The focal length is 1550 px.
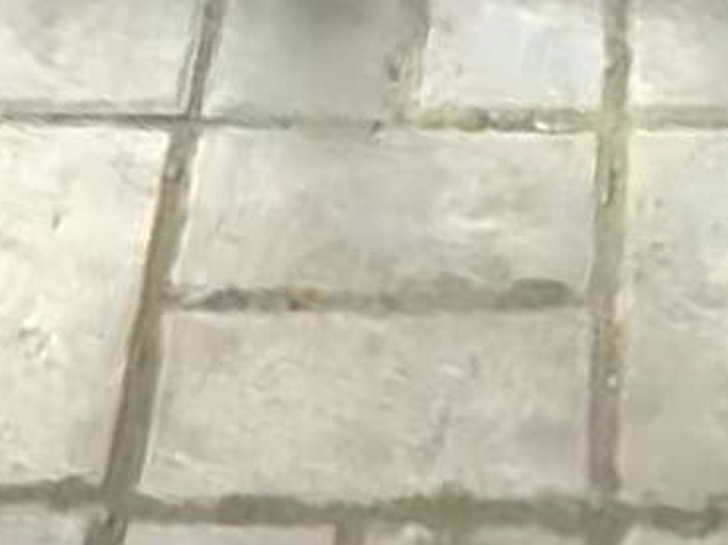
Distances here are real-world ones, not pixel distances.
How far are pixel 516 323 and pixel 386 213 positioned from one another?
0.083 m

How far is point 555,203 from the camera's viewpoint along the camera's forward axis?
27.46 inches

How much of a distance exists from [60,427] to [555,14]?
304 millimetres

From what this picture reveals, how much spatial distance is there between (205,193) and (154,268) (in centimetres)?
4.4

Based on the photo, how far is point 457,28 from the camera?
0.758 metres

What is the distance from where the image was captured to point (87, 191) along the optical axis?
0.735m

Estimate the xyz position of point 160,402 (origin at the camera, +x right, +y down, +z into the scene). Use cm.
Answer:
(-8.5, 5.5, 66.8)

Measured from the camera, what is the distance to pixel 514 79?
0.740 m

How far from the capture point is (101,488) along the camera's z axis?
65.2cm

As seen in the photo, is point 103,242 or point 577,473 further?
point 103,242

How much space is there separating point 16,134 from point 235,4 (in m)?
0.122

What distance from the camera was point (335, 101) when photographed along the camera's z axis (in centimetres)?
74.3

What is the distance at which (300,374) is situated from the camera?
66.6cm

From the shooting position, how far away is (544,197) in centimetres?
70.1

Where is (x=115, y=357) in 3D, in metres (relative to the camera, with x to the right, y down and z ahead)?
(-0.106, 0.037, 0.685)

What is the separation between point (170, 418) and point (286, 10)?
0.223 meters

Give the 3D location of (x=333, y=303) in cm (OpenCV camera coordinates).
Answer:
(-1.3, 1.4, 68.3)

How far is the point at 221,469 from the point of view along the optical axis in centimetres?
64.9

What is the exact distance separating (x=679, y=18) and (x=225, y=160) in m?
0.226

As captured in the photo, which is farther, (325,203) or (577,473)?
(325,203)
